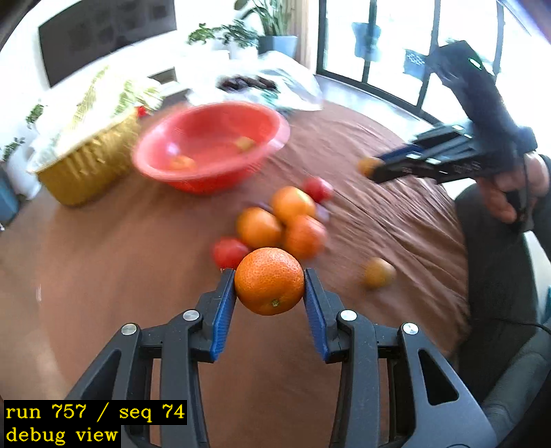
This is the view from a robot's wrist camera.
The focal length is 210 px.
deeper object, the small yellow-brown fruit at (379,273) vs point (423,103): point (423,103)
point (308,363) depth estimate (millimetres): 135
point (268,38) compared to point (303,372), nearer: point (303,372)
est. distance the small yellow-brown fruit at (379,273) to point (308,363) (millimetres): 94
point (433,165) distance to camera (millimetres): 120
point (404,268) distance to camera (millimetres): 180
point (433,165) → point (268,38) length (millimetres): 2304
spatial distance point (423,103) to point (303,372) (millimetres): 2418
